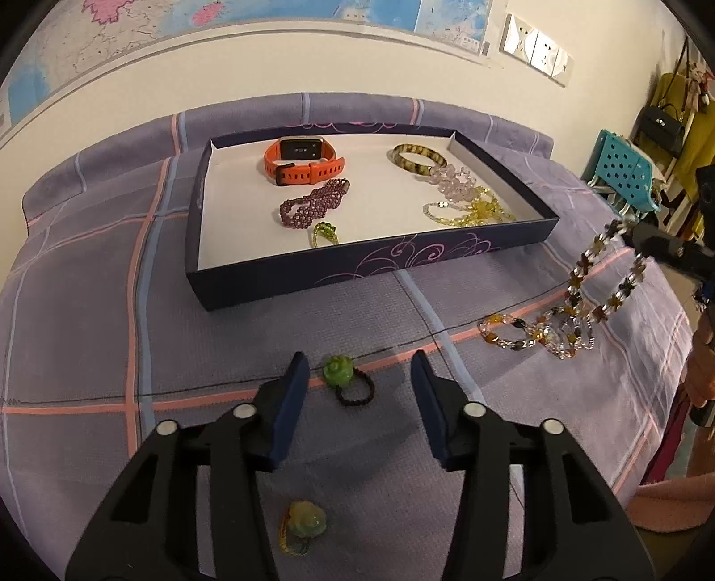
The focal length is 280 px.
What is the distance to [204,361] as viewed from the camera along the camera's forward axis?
11.7 cm

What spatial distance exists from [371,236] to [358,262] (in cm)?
4.4

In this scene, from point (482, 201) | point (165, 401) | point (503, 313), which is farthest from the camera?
point (482, 201)

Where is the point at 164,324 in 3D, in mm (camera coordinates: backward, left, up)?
(-124, 108, -19)

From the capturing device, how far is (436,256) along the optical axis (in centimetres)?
17.6

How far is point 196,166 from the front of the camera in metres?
0.22

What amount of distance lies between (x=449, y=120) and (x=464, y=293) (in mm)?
355

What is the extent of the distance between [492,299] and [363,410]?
0.370ft

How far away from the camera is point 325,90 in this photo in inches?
11.75

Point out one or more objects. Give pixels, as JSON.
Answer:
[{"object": "purple plaid cloth", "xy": [90, 313]}, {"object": "purple bracelet", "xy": [313, 204]}, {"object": "orange watch", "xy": [302, 163]}, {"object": "brown bangle", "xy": [418, 157]}, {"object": "green-stone ring", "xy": [342, 373]}, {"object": "teal chair", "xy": [624, 168]}]

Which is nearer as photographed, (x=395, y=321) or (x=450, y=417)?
(x=450, y=417)

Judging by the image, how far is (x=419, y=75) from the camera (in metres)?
0.32

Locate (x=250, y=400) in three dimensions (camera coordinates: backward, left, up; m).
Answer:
(-0.110, 0.049, -0.050)

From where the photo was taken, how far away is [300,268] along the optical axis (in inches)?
5.40

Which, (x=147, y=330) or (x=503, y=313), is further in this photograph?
(x=503, y=313)

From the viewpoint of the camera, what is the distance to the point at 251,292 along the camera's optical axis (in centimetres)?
13.6

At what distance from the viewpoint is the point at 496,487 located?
45 mm

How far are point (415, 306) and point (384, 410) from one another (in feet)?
0.21
